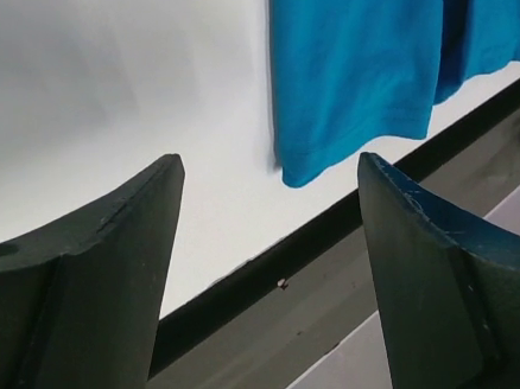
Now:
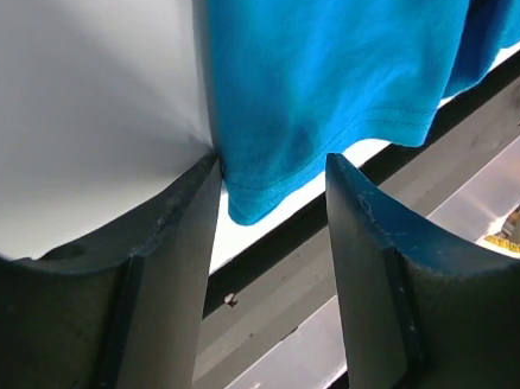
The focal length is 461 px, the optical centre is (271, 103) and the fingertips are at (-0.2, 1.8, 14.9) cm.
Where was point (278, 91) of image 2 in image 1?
[317, 79]
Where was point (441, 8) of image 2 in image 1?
[423, 28]
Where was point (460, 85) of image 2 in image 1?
[447, 92]
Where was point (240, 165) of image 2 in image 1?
[293, 133]
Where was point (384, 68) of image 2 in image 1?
[388, 73]
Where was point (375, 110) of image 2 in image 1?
[386, 110]
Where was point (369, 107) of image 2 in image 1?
[381, 106]
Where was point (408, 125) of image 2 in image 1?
[412, 120]
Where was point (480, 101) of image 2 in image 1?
[482, 130]
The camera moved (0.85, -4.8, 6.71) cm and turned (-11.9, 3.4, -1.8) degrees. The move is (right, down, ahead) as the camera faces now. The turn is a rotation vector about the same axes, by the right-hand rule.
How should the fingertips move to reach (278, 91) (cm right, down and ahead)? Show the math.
Same point in image 1: (317, 79)
Lens distortion: small
Without the rotation = (317, 79) rotated by (11.9, -3.4, 1.8) degrees = (293, -18)
Parallax in y = -18 − 91 = -109 px
Pixels from centre = -18 − 103 = -121 px
Depth = (focal length × move down − pixels from centre × move ahead) / parallax = (461 × (-4.8) − (-121) × 6.71) / (-109) = (-2212.8 − (-811.91)) / (-109) = -1400.89 / (-109) = 12.9 cm
Right of the camera = (x − centre x) × depth / focal length = (278 − 271) × 12.9 / 461 = 0.2 cm
Down from the camera = (y − centre y) × depth / focal length = (91 − 103) × 12.9 / 461 = -0.3 cm
From the fingertips = (right, down, depth) − fingertips = (0.2, -0.3, 12.9) − (-0.2, 1.8, 14.9) = (0.4, -2.1, -2.0) cm
Is that point where the fingertips would close? no
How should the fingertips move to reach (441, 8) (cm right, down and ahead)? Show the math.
Same point in image 1: (423, 28)
Lens distortion: small
Without the rotation = (423, 28) rotated by (11.9, -3.4, 1.8) degrees = (405, -68)
Parallax in y = -68 − 8 = -76 px
Pixels from centre = -68 − 103 = -171 px
Depth = (focal length × move down − pixels from centre × move ahead) / parallax = (461 × (-4.8) − (-171) × 6.71) / (-76) = (-2212.8 − (-1147.41)) / (-76) = -1065.39 / (-76) = 14.0 cm
Right of the camera = (x − centre x) × depth / focal length = (441 − 271) × 14.0 / 461 = 5.2 cm
Down from the camera = (y − centre y) × depth / focal length = (8 − 103) × 14.0 / 461 = -2.9 cm
From the fingertips = (right, down, depth) − fingertips = (5.2, -2.9, 14.0) − (-0.2, 1.8, 14.9) = (5.4, -4.7, -0.9) cm
Is that point where the fingertips would close? no
